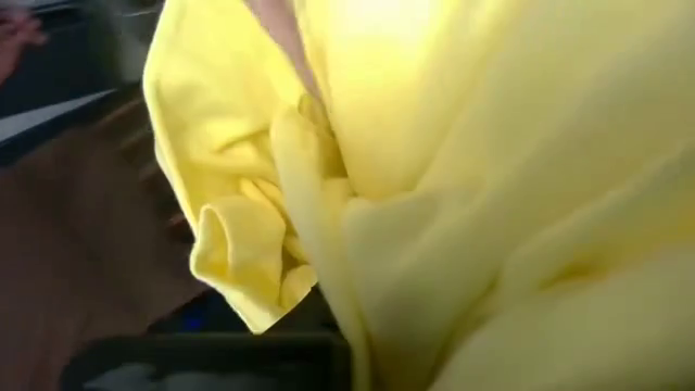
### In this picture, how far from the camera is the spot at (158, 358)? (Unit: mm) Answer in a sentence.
It's about 35 millimetres away.

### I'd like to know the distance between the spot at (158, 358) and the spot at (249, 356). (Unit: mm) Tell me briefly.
Estimated: 9 millimetres.

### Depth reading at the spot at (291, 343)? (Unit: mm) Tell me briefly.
36 millimetres, roughly.

